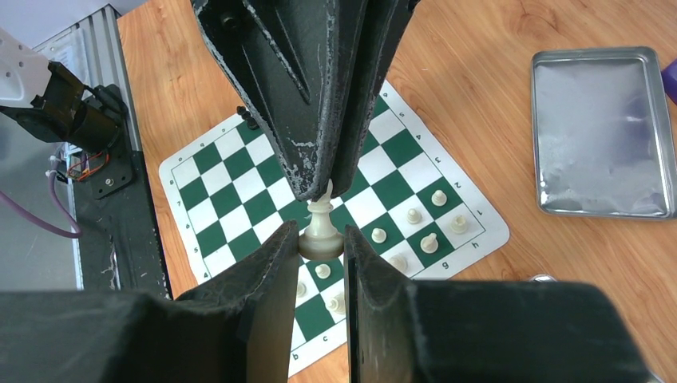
How far into the scene is the empty silver tray at (599, 136), counting from the camera? Measure in centimeters. Return JSON. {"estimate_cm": 35.6}
The point at (303, 219) or the point at (73, 148): which one is farther away from the camera? Return JSON. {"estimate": "point at (73, 148)"}
What's the spatial distance between the point at (223, 260) and the empty silver tray at (599, 136)? Measure in centimeters. Return JSON. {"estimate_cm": 44.3}
Tell me how far it is between the point at (165, 53) and the point at (387, 278). Measure in centimeters. Return JSON. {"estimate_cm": 62.3}
Can you measure the point at (80, 57) to the point at (303, 219)? Measure in centimeters. Return JSON. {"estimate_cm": 55.8}
